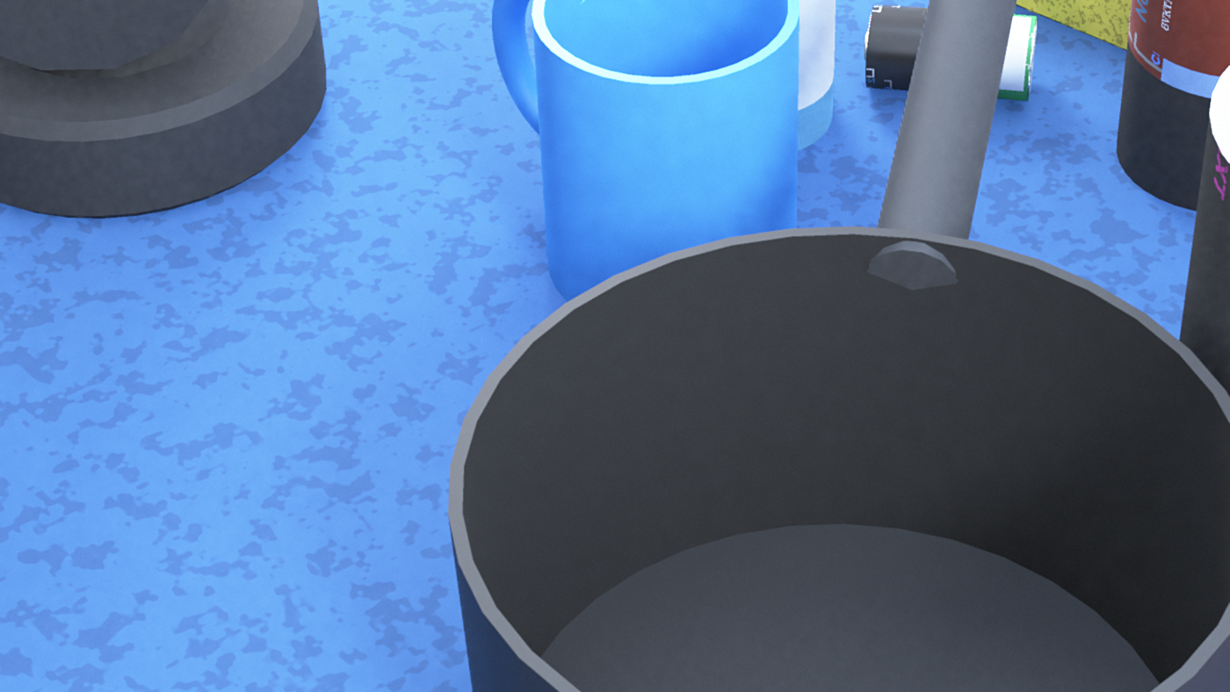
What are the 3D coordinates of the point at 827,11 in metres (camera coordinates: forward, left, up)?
(0.788, -0.062, 0.098)

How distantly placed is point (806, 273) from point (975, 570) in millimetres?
92

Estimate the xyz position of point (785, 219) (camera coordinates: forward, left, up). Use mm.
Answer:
(743, -47, 35)

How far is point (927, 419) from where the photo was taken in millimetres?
654

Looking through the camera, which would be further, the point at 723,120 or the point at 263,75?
the point at 263,75

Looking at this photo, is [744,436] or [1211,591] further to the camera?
[744,436]

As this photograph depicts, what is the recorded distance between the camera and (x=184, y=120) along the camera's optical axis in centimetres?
77.7

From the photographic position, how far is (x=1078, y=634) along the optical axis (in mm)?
648

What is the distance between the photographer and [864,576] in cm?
66.6

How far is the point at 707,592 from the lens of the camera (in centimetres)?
66.3

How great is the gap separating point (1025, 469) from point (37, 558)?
251mm

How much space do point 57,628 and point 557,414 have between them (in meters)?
0.15

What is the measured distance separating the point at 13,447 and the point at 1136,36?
335mm

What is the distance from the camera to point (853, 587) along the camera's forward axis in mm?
663

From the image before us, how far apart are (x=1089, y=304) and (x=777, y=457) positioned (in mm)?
97

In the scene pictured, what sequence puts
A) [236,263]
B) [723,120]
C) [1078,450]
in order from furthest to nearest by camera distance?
[236,263] > [723,120] > [1078,450]

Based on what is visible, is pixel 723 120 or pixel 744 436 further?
pixel 723 120

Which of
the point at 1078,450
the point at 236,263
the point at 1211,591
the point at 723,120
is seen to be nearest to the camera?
the point at 1211,591

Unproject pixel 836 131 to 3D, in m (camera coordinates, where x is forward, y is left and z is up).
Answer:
(0.817, -0.068, 0.065)

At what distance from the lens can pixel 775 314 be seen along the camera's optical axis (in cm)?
63.7

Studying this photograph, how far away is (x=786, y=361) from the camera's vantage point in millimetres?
647

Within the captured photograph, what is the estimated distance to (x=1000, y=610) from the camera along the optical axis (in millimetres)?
655

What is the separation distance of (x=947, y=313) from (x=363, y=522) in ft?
0.54
